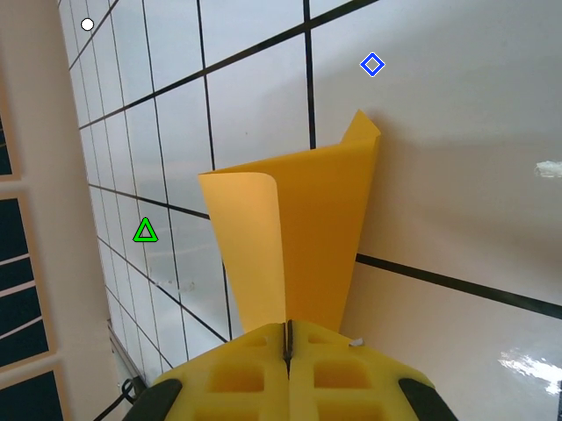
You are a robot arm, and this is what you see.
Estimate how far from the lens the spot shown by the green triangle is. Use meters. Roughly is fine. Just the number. 0.39
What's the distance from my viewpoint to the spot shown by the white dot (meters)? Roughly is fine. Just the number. 0.45
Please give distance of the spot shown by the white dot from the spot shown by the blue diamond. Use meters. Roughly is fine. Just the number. 0.47
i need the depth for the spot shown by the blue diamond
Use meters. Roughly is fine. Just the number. 0.13
